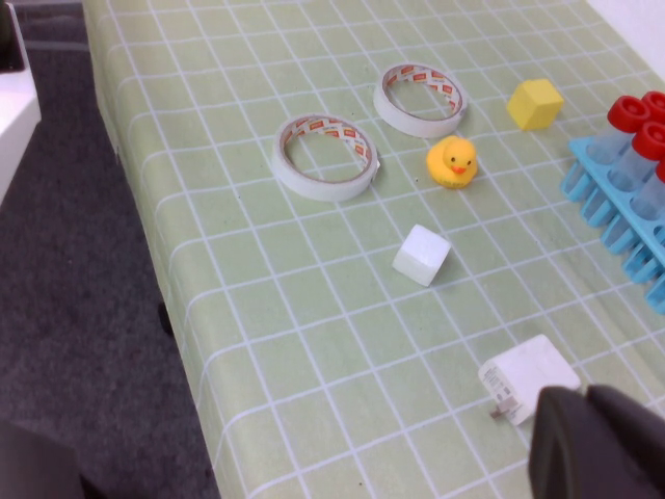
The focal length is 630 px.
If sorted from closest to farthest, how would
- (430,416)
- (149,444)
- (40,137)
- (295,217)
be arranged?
1. (430,416)
2. (295,217)
3. (149,444)
4. (40,137)

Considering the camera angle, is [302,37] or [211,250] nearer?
[211,250]

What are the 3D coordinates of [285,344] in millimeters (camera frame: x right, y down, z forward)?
(-29, 65, 458)

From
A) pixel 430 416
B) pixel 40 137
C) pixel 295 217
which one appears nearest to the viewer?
pixel 430 416

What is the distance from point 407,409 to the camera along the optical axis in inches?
17.59

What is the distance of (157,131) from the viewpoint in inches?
22.16

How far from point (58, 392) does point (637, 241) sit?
3.384 feet

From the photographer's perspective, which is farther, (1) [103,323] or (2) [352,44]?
(1) [103,323]

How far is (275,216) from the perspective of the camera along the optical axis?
1.733ft

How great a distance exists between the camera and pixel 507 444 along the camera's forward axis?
0.446m

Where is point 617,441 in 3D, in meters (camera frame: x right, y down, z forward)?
(0.043, 0.027, 0.092)

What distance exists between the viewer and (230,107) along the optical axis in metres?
0.596

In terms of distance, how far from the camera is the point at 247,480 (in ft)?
1.305

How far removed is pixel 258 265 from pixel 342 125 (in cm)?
17.6

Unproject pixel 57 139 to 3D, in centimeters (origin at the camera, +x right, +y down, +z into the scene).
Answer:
(-64.9, -28.4, 154.1)

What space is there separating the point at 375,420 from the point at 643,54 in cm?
60.0

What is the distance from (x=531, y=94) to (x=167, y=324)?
2.995ft

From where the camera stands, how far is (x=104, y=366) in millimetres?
1231

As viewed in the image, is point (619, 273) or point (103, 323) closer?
point (619, 273)

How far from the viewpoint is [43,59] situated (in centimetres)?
169.8

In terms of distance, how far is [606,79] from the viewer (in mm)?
725

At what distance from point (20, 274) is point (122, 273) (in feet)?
0.660

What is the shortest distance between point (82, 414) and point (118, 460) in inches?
4.47
